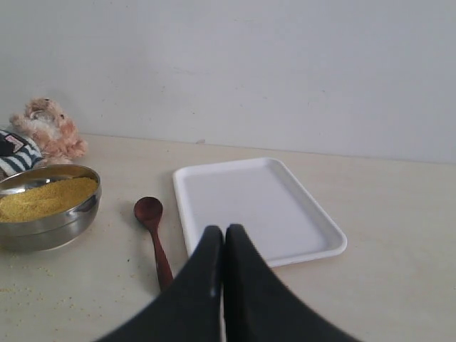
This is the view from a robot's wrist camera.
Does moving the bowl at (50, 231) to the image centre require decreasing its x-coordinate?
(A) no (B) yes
A
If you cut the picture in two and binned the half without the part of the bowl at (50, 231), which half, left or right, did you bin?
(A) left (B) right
B
